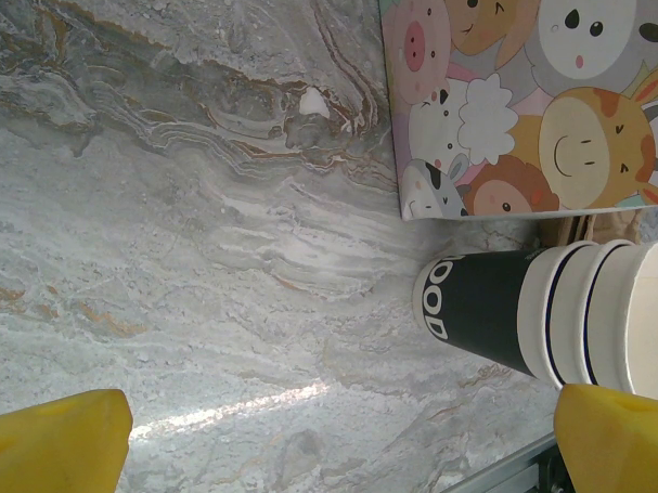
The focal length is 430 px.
**Question:** Is the point at (480,112) located more distant from the camera compared to the point at (324,393)?
**Answer:** no

**Question:** Is the point at (276,196) located more distant from the camera compared to the point at (46,331)?
**Answer:** yes

**Question:** Is the point at (584,155) located more distant from the camera compared to the point at (409,305)?
**Answer:** no

**Question:** Determine whether the point at (200,302) is located at a distance greater than 40 centimetres from the camera.
**Answer:** no

